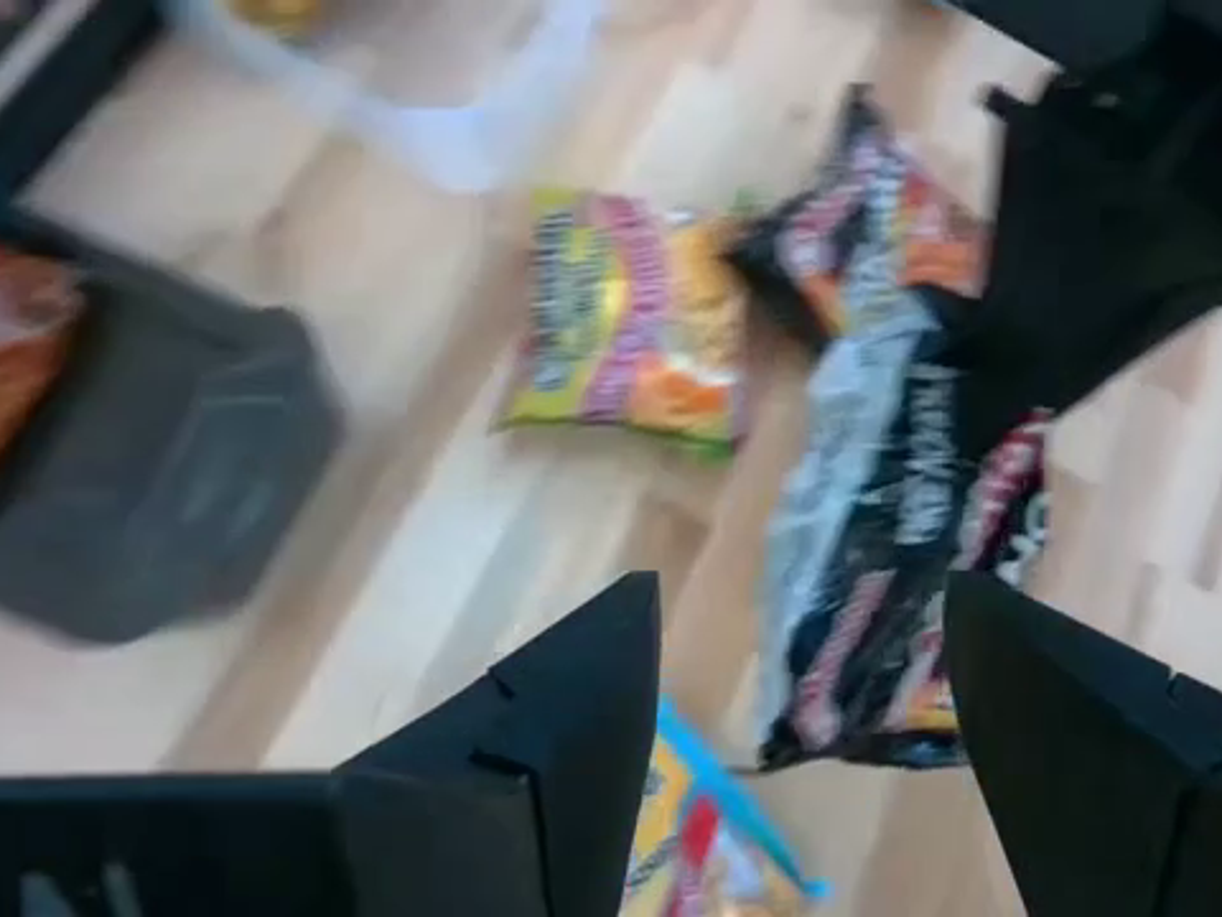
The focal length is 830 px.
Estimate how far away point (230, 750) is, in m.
0.346
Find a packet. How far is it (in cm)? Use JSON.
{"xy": [630, 365], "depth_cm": 37.4}
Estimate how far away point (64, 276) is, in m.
0.349
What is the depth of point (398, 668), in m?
0.366
